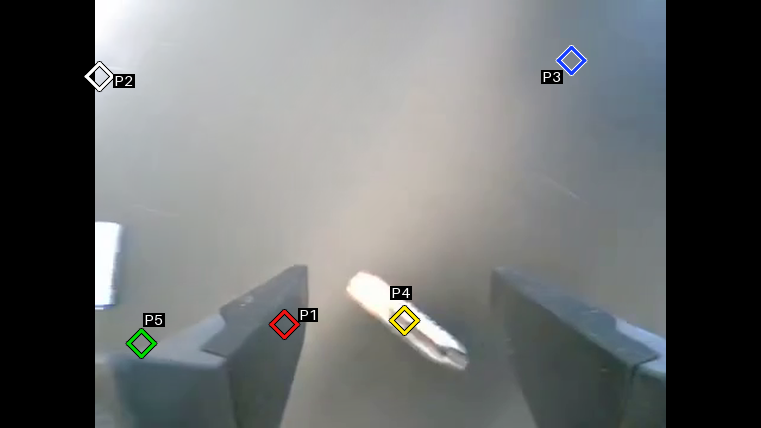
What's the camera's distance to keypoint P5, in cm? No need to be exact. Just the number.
18
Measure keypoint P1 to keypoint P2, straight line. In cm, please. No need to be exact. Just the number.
23
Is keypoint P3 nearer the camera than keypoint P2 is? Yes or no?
Yes.
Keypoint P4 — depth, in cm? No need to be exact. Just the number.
17
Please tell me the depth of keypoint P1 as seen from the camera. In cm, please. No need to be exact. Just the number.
8
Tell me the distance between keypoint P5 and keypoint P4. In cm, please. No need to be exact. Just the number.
13
